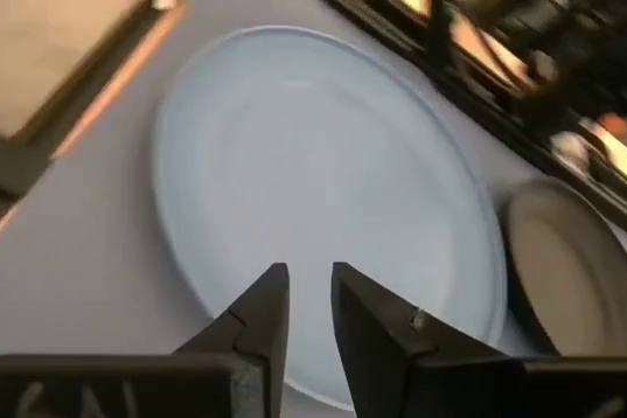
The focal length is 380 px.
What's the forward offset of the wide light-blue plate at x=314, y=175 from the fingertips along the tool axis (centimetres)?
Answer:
14.1 cm
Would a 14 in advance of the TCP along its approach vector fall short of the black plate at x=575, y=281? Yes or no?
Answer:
No
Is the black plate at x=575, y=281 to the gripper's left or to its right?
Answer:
Right
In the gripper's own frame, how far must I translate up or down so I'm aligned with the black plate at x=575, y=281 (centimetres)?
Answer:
12.8 cm down
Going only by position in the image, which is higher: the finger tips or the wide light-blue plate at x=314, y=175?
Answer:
The wide light-blue plate at x=314, y=175
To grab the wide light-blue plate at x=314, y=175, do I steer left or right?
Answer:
Right
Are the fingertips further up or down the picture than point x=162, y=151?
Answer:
Down
